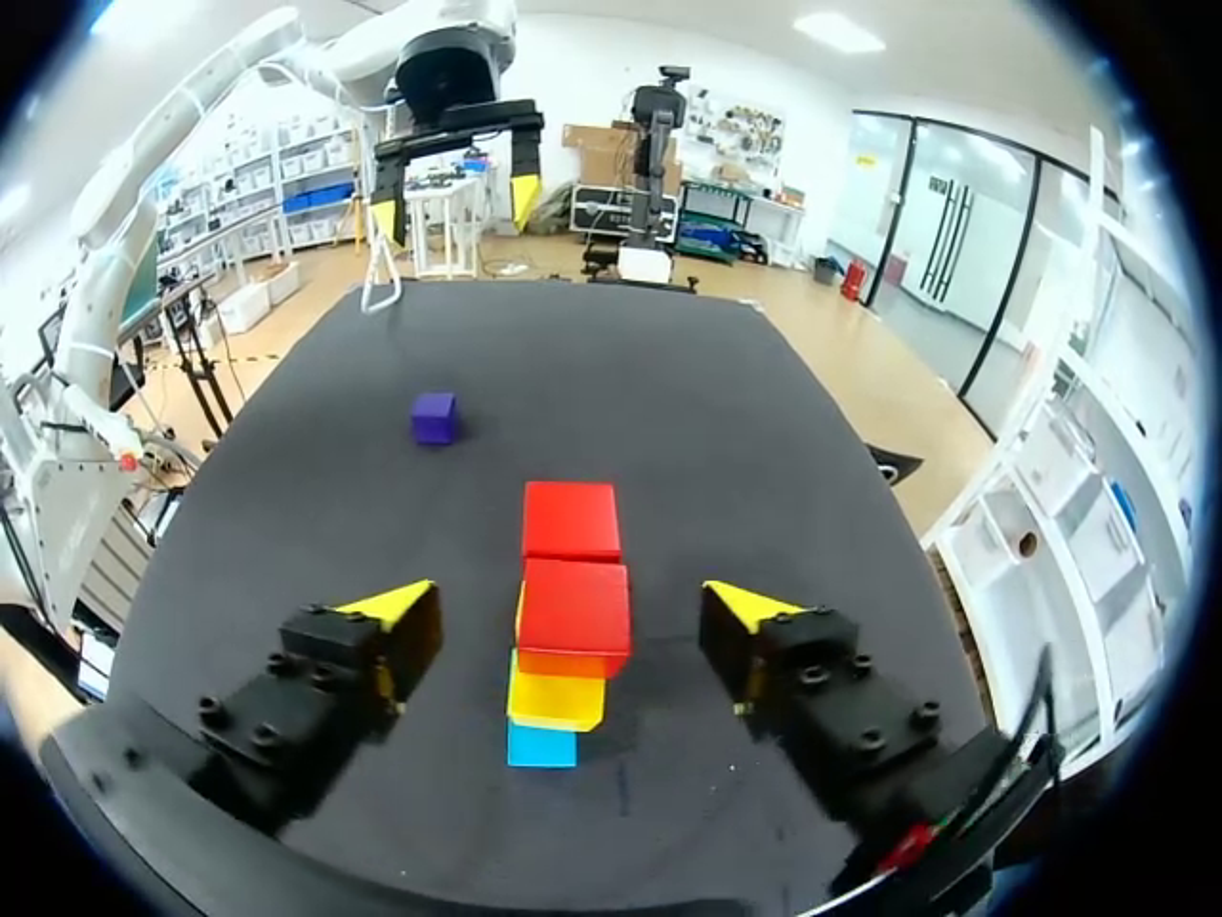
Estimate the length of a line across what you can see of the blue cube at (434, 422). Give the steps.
Physical size ~ 4.0 cm
Opposite edges: (434, 394), (434, 444)
Size in pixels = 444 - 394 = 50 px
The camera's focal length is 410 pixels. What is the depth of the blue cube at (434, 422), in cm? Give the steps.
Depth = focal length * physical size / size in pixels = 410 * 4.0 / 50 = 32.8 cm
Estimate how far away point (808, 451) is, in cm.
34.8
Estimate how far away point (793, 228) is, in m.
3.71
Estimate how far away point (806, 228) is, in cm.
372.8
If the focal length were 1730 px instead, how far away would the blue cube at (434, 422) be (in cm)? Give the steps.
Depth = focal length * physical size / size in pixels = 1730 * 4.0 / 50 = 138.4 cm
